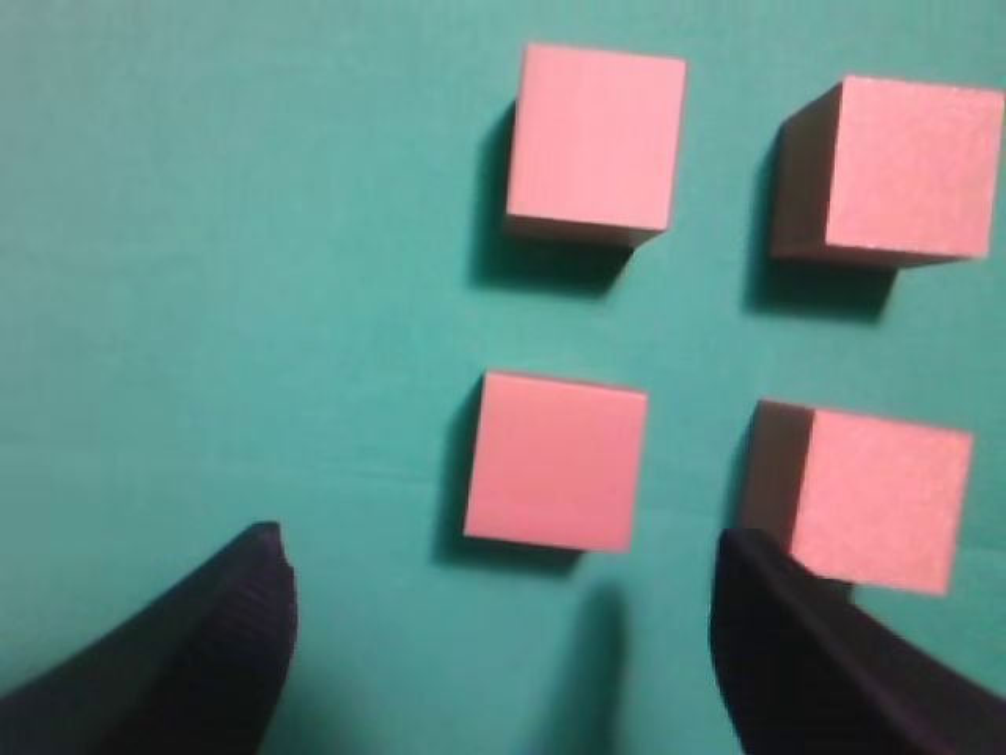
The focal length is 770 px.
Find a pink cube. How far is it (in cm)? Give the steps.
Location: (560, 444)
Edge pixels: (546, 544), (567, 382)
Apparent size = √((567 − 546)² + (544 − 382)²) = 163 px
Real size ≈ 3.0 cm
Distance = focal length × real size / apparent size = 770 × 3.0 / 163 = 14.2 cm
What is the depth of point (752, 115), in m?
0.167
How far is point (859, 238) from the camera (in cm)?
14.1
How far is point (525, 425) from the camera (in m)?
0.138
